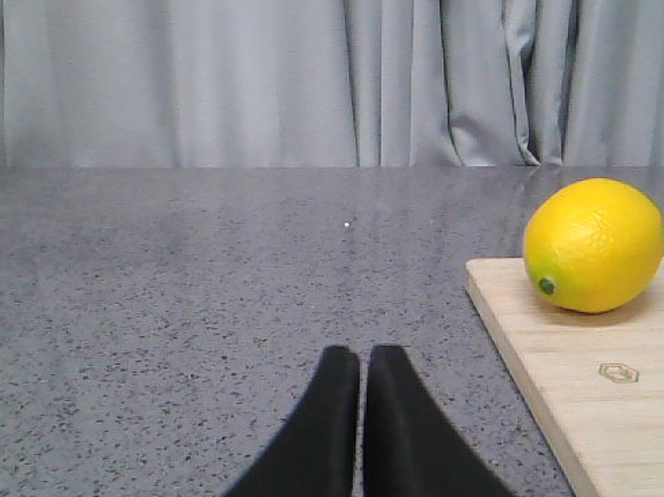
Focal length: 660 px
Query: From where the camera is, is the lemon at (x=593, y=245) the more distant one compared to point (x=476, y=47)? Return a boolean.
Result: false
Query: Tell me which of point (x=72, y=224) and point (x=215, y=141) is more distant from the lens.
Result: point (x=215, y=141)
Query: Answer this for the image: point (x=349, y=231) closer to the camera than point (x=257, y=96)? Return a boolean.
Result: true
